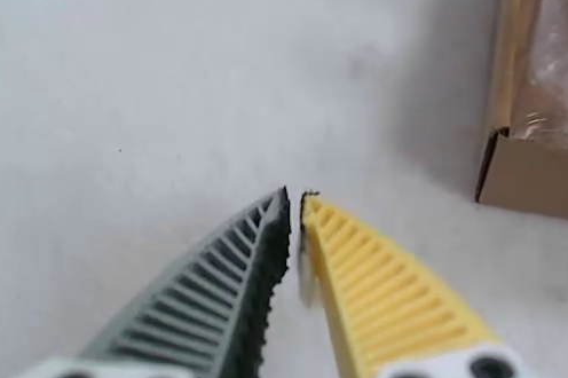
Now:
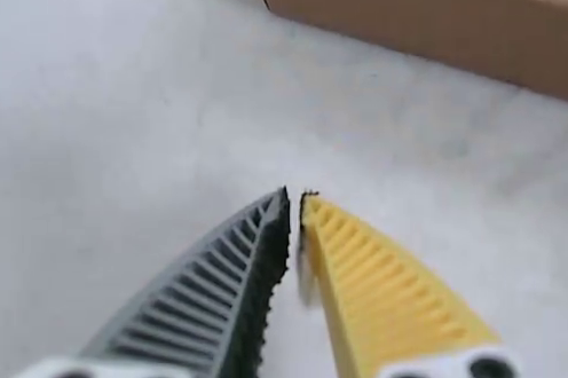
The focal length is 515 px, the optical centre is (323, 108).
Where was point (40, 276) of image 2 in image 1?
hidden
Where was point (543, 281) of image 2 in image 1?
out of view
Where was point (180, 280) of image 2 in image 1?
on the gripper
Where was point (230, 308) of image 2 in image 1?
on the gripper
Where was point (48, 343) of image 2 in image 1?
out of view
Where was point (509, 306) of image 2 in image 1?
out of view
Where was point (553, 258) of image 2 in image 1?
out of view
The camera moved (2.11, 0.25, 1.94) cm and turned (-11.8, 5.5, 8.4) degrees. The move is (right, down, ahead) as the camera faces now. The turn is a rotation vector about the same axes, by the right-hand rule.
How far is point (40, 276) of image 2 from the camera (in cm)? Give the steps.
In image 1: hidden, so can't triangulate
Depth: about 16.4 cm
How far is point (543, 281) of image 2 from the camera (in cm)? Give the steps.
In image 1: out of view, so can't triangulate
Depth: about 14.8 cm
